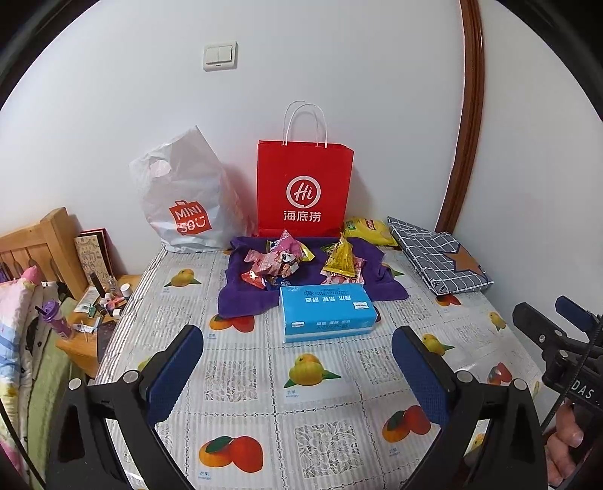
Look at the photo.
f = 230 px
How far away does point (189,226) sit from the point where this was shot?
52.3 centimeters
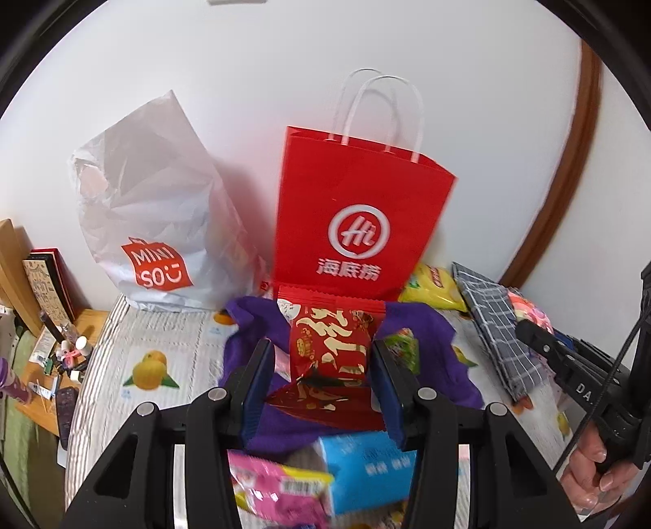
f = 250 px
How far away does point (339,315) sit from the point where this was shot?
11.3 centimeters
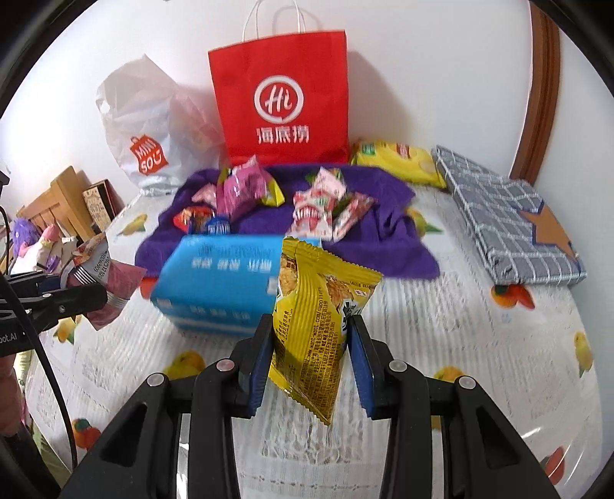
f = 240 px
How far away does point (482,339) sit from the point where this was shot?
18.8 centimeters
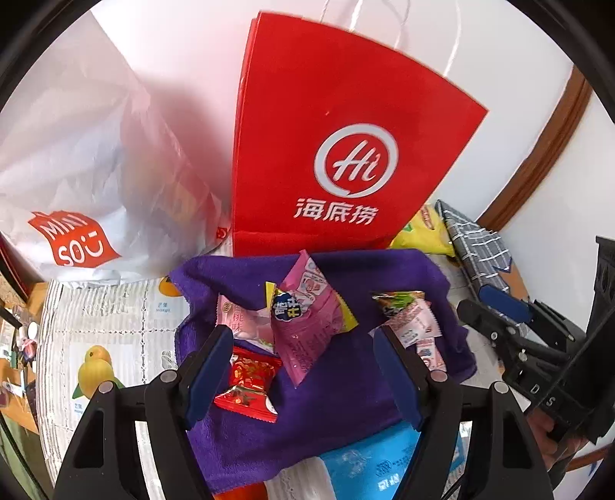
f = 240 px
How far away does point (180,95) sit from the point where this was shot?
18.5 centimeters
